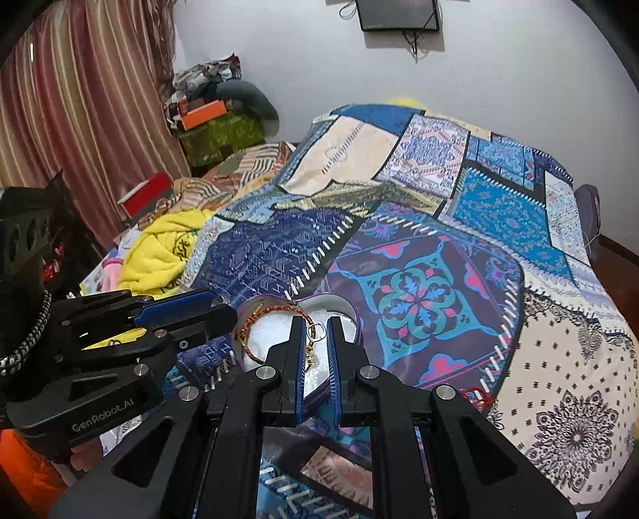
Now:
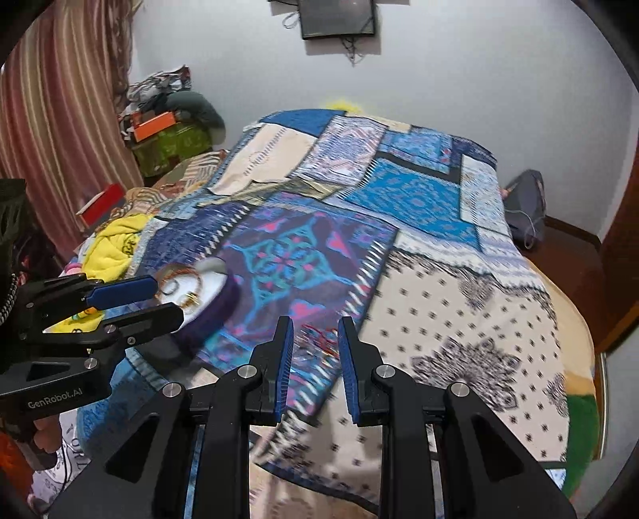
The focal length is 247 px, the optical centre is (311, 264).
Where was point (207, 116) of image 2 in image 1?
[260, 107]
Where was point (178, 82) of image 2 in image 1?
[228, 71]
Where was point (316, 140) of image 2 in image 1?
[398, 139]
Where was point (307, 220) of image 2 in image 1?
[435, 246]
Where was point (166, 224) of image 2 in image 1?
[231, 226]
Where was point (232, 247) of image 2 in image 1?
[341, 273]
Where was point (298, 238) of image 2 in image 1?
[431, 270]
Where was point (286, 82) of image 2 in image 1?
[345, 75]
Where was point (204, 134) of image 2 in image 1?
[256, 125]
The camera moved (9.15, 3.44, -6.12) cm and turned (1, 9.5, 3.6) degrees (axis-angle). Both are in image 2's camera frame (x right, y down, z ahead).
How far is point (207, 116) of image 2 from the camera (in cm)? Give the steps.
Same point in image 1: (260, 107)
Lens distortion: too large to triangulate
Depth ≈ 136.8 cm
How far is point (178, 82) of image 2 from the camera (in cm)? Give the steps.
Same point in image 1: (228, 71)
Lens distortion: too large to triangulate
Depth ≈ 115.0 cm
